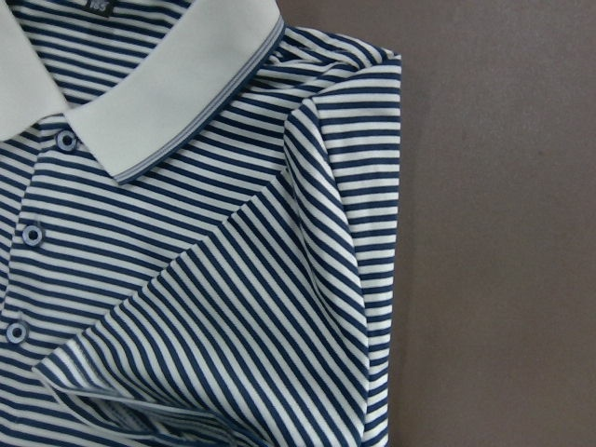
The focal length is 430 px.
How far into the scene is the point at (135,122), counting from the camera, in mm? 209
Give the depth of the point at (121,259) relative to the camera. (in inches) 8.3
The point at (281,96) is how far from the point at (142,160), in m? 0.073
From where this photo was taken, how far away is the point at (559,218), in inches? 7.5
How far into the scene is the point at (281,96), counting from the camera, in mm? 201
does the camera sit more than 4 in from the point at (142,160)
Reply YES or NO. YES.
